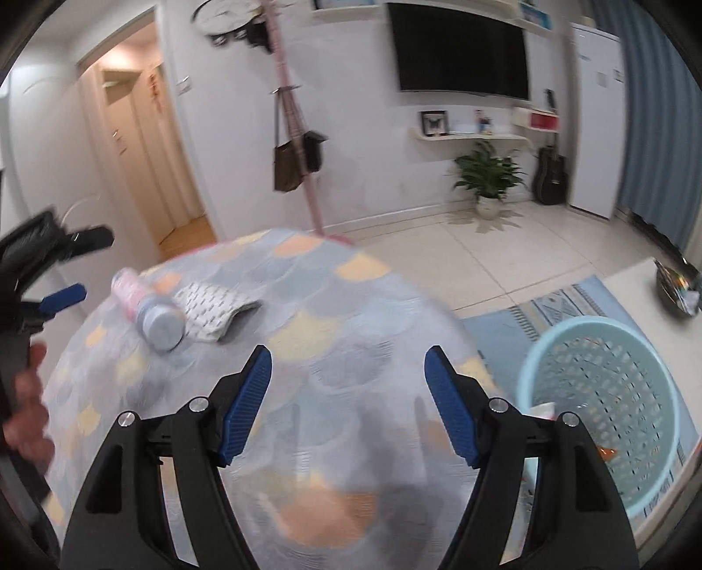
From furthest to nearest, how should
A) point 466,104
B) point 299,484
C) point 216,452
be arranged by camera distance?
point 466,104
point 299,484
point 216,452

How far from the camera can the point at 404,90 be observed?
123.0 centimetres

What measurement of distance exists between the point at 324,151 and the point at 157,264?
172.8cm

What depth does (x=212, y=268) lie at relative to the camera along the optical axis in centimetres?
30.2

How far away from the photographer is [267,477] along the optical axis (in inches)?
4.87

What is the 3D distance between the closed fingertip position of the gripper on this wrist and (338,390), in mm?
48

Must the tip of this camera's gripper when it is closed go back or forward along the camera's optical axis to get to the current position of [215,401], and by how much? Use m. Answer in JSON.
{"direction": "back", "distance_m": 0.055}

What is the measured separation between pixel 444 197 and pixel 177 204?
2806mm

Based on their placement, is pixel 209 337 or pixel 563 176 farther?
pixel 563 176

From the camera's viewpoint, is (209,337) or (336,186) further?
(336,186)

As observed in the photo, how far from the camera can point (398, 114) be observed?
1369 millimetres

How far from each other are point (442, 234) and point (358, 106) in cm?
93.4

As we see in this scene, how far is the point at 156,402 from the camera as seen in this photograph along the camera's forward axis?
0.168 meters

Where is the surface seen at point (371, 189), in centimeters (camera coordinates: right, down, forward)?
(13.3, -61.1, 164.1)

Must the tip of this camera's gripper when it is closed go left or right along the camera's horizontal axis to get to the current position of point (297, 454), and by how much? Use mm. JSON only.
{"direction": "left", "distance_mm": 32}

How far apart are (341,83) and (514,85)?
1.210 m

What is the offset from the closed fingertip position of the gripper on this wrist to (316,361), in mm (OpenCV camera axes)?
(-25, 17, 55)

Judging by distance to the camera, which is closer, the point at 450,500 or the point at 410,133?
the point at 450,500

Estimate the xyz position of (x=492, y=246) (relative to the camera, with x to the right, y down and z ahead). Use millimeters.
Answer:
(843, -231, 1444)

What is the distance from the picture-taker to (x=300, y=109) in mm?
1275

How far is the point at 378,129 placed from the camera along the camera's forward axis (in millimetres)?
1413

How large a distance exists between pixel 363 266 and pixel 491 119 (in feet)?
6.227

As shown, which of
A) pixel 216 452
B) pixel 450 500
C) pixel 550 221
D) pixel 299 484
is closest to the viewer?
pixel 216 452

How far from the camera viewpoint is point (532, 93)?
4.237 feet

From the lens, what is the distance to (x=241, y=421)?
0.075 meters

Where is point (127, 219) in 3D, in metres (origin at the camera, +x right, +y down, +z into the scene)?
(-1.716, -0.512, 1.508)

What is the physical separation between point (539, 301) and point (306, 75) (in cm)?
152.8
